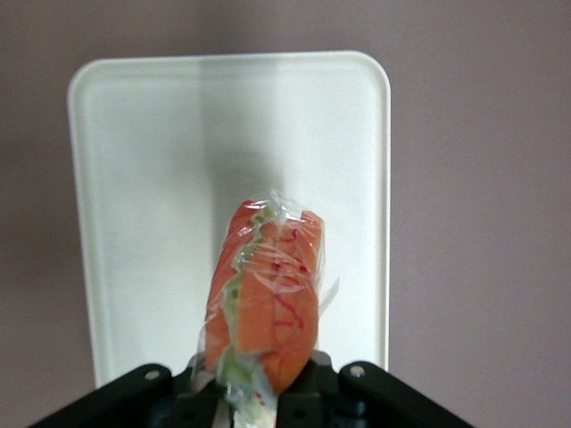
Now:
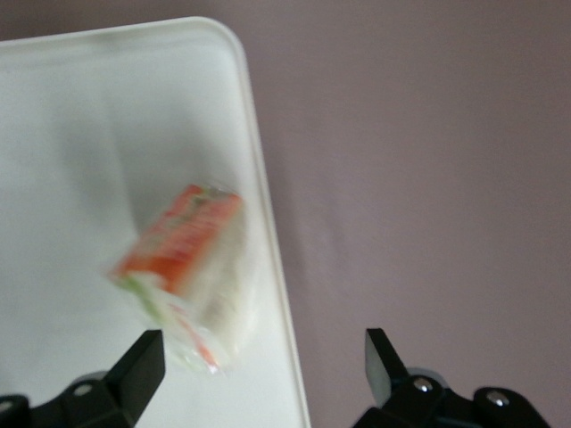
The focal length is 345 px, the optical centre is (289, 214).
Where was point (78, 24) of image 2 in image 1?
[246, 45]
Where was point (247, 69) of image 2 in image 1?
[388, 104]
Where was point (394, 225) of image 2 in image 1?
[498, 266]
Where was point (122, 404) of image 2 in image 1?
on the gripper
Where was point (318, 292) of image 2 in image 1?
[414, 315]
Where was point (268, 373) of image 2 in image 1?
hidden
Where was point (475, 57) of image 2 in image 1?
out of view
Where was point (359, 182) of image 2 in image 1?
[472, 221]
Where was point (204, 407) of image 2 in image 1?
hidden
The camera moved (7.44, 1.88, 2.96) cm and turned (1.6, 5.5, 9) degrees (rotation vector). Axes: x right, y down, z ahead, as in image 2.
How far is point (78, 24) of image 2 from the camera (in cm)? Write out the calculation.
In image 1: (246, 45)
Lens distortion: small
With the camera's turn undone = (246, 45) rotated by (-1.6, -5.5, -9) degrees = (187, 65)
Shift in x = 187 - 78 = 109 px
Pixels from centre = 187 - 289 = -102 px
Depth = (focal length * move right - pixels from centre * move ahead) / shift = (345 * 7.44 - (-102) * 2.96) / 109 = (2566.8 - (-301.92)) / 109 = 2868.72 / 109 = 26.3 cm
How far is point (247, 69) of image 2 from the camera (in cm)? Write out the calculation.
In image 1: (388, 104)
Lens distortion: small
With the camera's turn undone = (388, 104) rotated by (-1.6, -5.5, -9) degrees = (335, 105)
Shift in x = 335 - 247 = 88 px
Pixels from centre = 335 - 289 = 46 px
Depth = (focal length * move right - pixels from centre * move ahead) / shift = (345 * 7.44 - 46 * 2.96) / 88 = (2566.8 - 136.16) / 88 = 2430.64 / 88 = 27.6 cm
